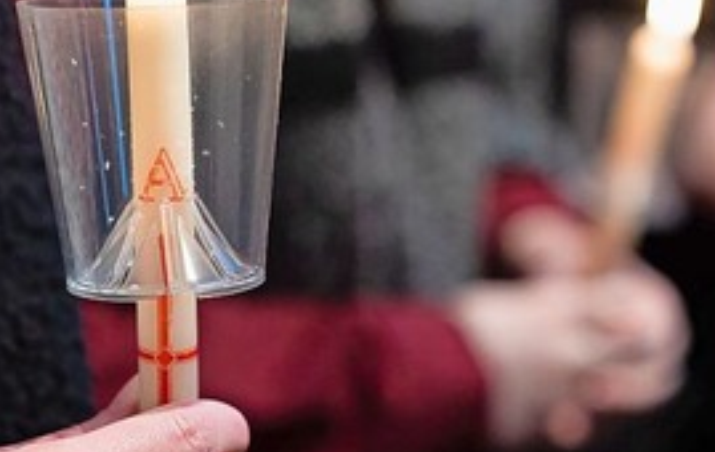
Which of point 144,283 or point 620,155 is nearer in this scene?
point 144,283

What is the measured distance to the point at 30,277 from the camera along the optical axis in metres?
0.42

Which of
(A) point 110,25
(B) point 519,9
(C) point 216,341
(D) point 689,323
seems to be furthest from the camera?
(D) point 689,323

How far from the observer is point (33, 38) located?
35cm

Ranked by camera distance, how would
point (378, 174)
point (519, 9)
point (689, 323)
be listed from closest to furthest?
1. point (378, 174)
2. point (519, 9)
3. point (689, 323)

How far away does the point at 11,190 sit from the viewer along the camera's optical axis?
42 cm

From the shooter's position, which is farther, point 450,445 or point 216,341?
point 450,445

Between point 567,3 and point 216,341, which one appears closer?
point 216,341

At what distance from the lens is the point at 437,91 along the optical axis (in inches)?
29.3

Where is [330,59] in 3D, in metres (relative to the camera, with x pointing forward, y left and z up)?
(0.65, 0.01, 0.05)

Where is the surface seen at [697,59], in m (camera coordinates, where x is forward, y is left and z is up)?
(0.98, -0.17, 0.08)

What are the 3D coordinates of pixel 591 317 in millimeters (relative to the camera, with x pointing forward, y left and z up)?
(787, -94, -37)

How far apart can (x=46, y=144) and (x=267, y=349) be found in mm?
262

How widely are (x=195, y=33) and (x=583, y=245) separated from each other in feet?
1.68

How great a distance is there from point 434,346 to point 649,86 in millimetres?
146

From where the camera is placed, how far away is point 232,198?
36cm

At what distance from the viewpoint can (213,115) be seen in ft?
1.15

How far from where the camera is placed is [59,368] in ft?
1.39

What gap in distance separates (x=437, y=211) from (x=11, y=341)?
36 cm

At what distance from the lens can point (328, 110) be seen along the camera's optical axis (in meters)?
0.65

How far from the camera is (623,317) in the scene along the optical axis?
79 cm

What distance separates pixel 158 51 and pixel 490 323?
1.40ft

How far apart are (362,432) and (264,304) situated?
2.4 inches
